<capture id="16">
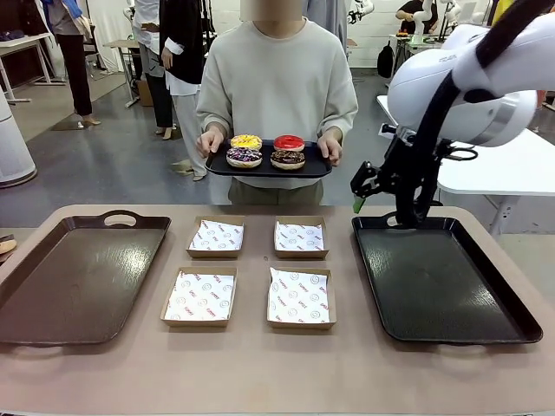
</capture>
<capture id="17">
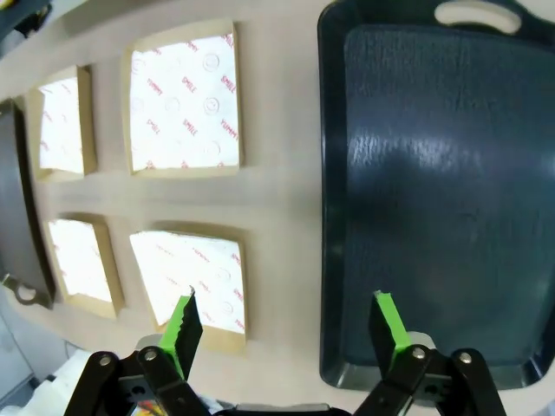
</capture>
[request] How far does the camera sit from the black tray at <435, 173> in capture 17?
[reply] 247 mm
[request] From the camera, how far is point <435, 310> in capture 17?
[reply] 281 mm
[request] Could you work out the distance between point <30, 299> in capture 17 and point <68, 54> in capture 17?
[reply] 493 mm
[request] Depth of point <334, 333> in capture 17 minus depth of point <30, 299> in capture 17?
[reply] -183 mm
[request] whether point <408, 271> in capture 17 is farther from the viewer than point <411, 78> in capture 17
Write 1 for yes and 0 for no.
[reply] 1
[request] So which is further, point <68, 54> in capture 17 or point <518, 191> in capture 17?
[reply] point <68, 54> in capture 17
